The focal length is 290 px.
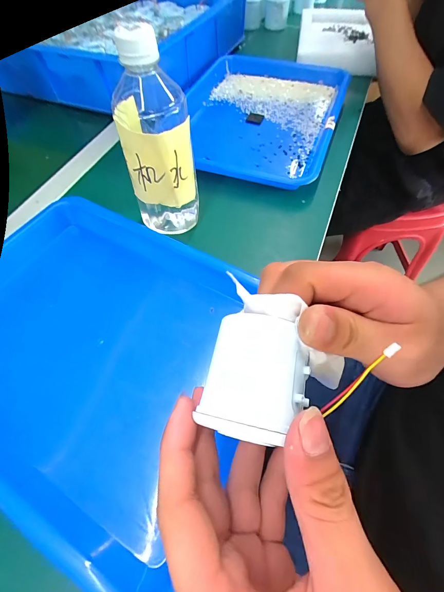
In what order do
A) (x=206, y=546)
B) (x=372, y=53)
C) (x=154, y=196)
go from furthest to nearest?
(x=372, y=53) > (x=154, y=196) > (x=206, y=546)

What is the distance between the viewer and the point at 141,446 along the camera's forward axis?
23.2cm

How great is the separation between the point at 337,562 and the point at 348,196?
694mm

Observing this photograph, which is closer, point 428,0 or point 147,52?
point 147,52

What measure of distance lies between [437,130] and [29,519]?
667mm

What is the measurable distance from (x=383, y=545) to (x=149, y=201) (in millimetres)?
356

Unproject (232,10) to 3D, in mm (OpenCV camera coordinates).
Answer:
(21, -577, 579)

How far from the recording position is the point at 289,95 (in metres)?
0.502

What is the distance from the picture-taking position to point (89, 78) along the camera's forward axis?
1.483ft

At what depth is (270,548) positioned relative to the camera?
0.142 metres

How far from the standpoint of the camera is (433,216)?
0.754 metres

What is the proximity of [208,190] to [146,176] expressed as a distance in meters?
0.116

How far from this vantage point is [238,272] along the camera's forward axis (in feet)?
0.942

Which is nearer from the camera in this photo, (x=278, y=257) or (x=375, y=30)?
(x=278, y=257)

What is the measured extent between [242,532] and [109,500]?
4.69 inches

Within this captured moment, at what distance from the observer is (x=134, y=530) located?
0.653ft

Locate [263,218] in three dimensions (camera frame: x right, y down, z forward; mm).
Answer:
(54, -100, 367)

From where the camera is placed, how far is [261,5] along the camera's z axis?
1.908 feet

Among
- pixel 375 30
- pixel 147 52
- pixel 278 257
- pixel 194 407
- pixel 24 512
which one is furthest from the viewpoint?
pixel 375 30

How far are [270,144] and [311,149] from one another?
62mm

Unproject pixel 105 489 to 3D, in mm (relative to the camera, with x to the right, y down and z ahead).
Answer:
(-87, 144, 212)

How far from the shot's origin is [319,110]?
486 millimetres

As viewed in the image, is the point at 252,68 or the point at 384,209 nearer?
the point at 252,68
